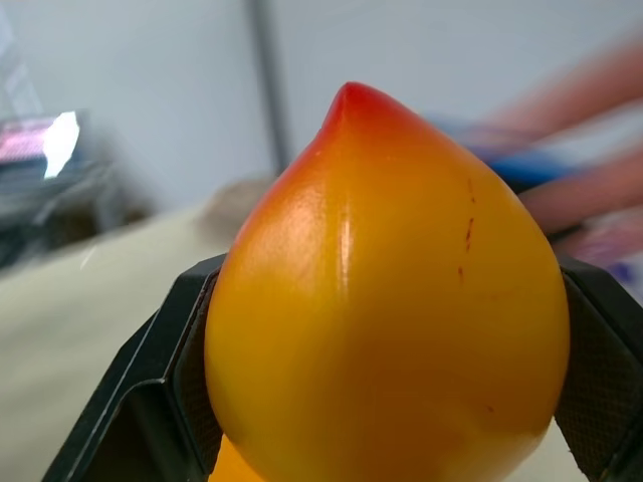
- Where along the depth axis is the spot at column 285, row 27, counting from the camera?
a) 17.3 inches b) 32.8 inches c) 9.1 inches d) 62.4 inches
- b
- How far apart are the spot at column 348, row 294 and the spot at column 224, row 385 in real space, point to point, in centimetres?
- 2.5 centimetres
